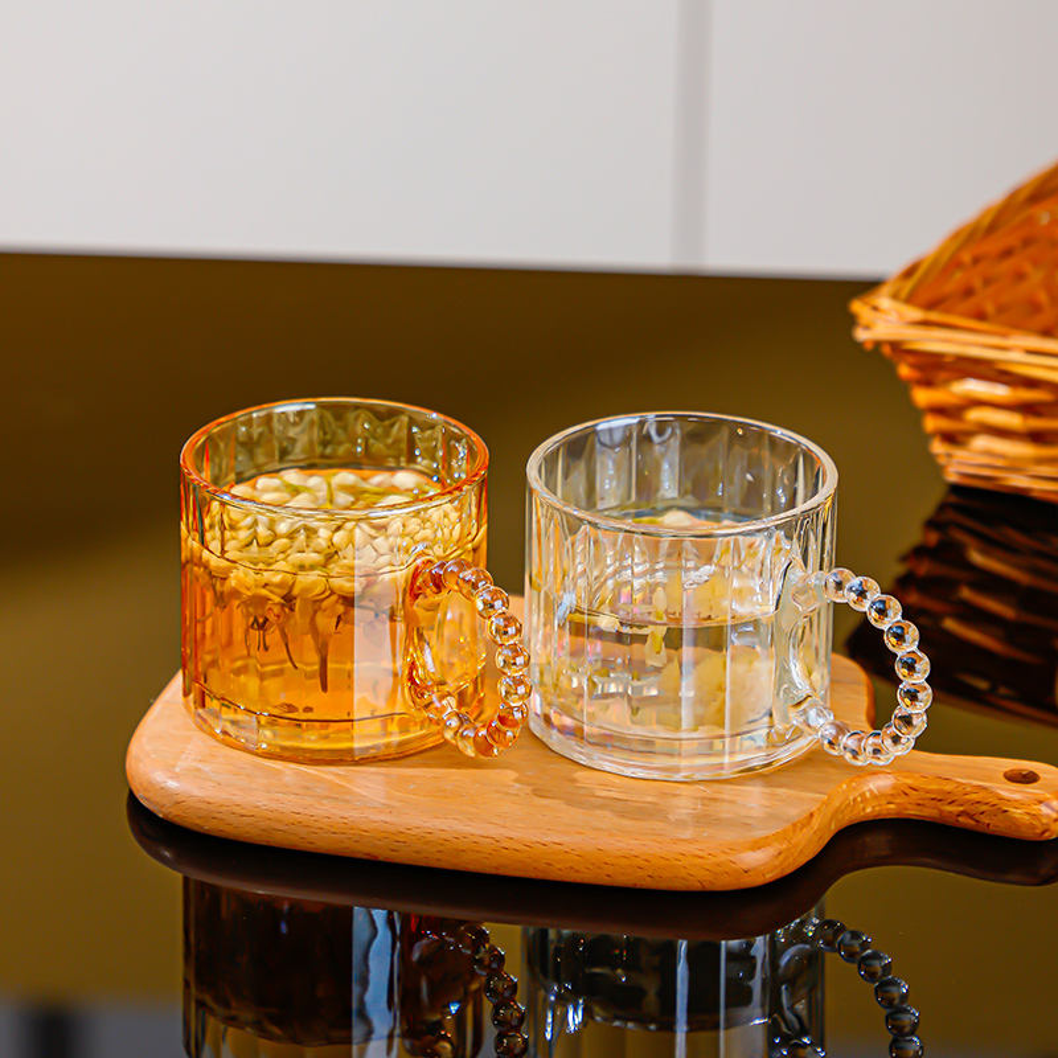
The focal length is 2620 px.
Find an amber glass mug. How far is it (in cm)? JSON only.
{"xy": [341, 583], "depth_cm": 67.6}
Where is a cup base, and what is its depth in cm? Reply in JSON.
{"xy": [664, 761], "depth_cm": 67.7}
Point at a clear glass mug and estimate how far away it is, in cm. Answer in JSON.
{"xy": [696, 599], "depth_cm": 66.8}
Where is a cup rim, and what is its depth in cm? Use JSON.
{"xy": [679, 530], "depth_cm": 65.8}
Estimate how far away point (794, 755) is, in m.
0.69
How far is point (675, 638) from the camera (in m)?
0.67
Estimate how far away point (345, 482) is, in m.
0.74
